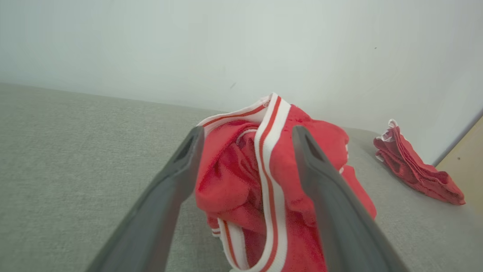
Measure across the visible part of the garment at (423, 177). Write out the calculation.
Actual size: about 17.1 cm
Endpoints: (381, 135), (448, 202)
Apparent size = sqrt((448 - 381)^2 + (202 - 135)^2) = 95 px
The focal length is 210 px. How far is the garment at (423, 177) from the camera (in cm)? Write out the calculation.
Depth = focal length * actual size / apparent size = 210 * 17.1 / 95 = 37.8 cm
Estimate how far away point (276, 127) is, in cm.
14.9
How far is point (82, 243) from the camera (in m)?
0.15
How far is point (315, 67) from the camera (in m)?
0.59
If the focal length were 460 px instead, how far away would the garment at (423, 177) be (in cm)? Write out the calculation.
Depth = focal length * actual size / apparent size = 460 * 17.1 / 95 = 82.8 cm
